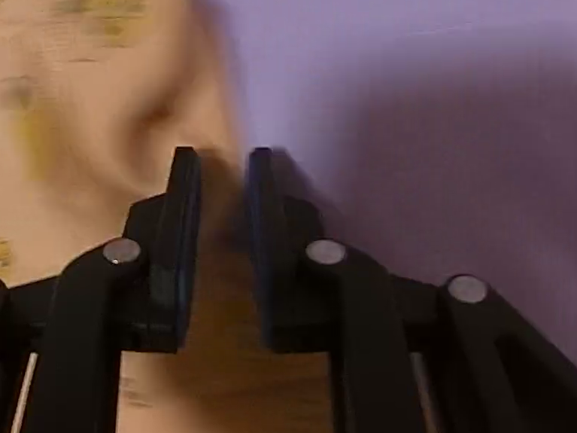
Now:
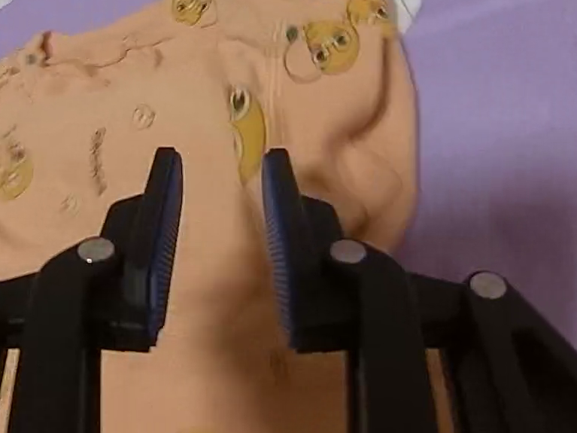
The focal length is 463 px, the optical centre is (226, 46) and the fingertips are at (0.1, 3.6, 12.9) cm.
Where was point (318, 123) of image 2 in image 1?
[109, 105]
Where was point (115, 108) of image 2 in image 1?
out of view
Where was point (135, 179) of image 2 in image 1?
out of view
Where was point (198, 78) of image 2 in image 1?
[1, 83]
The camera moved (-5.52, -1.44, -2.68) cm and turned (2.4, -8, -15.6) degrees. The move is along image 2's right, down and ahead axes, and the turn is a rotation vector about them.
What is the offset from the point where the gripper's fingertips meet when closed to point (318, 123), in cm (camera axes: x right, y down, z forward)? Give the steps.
In image 1: (109, 105)
Lens distortion: small
With the camera's turn undone = (109, 105) rotated by (-2.4, 8, 15.6) degrees = (161, 98)
Disparity in x = 161 - 318 = -157 px
Pixels from centre = 161 - 226 = -65 px
Depth = (focal length × move right - pixels from centre × move ahead) / disparity = (463 × (-5.52) - (-65) × (-2.68)) / (-157) = (-2555.76 - 174.2) / (-157) = -2729.96 / (-157) = 17.4 cm
Right of the camera = (x - centre x) × depth / focal length = (318 - 226) × 17.4 / 463 = 3.5 cm
Down from the camera = (y - centre y) × depth / focal length = (123 - 46) × 17.4 / 463 = 2.9 cm
From the fingertips = (right, down, depth) - fingertips = (3.5, 2.9, 17.4) - (0.1, 3.6, 12.9) = (3.4, -0.7, 4.5) cm
If I closed now, would that point be between the fingertips? no
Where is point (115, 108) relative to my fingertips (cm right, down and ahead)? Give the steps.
In image 1: out of view, so can't triangulate
Estimated depth ≈ 23.2 cm
Right of the camera ≈ -5.7 cm
Down from the camera ≈ 3.2 cm
From the fingertips = (right, down, depth) - fingertips = (-5.7, 3.2, 23.2) - (0.1, 3.6, 12.9) = (-5.8, -0.4, 10.3) cm
If I closed now, would that point be between the fingertips? no
